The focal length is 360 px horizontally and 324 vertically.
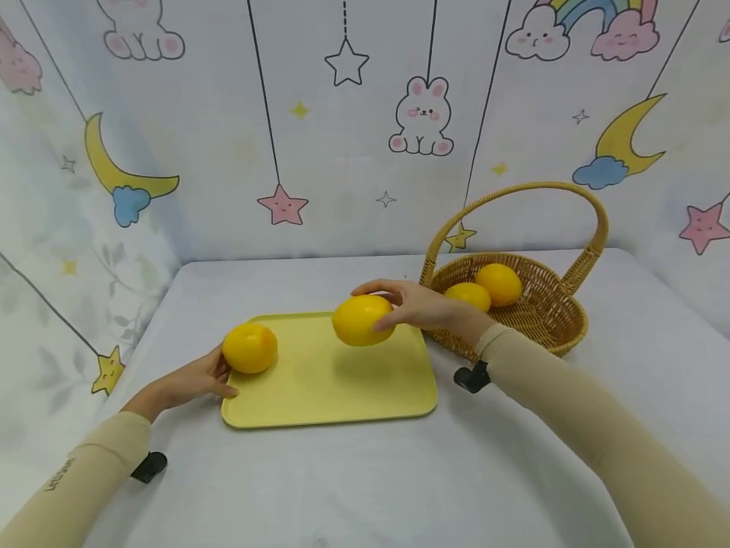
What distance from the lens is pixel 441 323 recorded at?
0.444 meters

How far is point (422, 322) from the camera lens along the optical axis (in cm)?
45.2

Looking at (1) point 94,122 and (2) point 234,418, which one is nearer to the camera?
(2) point 234,418

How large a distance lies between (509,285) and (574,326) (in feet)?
0.397

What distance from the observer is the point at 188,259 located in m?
0.763

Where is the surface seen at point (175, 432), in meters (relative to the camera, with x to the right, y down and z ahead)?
(-0.253, 0.235, 0.476)

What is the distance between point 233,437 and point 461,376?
31.4 centimetres

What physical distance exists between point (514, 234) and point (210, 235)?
67.3cm

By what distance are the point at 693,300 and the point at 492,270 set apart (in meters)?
0.402

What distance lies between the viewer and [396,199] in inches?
29.02

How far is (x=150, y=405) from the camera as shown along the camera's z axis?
0.417 m

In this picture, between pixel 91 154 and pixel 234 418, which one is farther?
pixel 91 154

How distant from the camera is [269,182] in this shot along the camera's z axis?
0.688 meters

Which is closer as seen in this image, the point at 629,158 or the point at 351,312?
the point at 351,312

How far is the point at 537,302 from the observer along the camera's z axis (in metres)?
0.663

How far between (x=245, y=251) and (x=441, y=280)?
0.424 metres

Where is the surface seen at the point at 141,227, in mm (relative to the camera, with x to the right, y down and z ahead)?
(-417, -95, 664)

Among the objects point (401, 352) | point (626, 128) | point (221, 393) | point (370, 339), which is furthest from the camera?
point (626, 128)

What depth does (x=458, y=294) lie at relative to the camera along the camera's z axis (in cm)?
60.1

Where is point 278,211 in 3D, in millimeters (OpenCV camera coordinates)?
(-176, -141, 729)

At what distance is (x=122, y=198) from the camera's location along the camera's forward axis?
61.2 centimetres

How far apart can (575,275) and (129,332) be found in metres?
0.740

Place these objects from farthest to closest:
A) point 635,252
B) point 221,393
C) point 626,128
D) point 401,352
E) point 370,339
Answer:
point 635,252 > point 626,128 > point 401,352 > point 221,393 > point 370,339
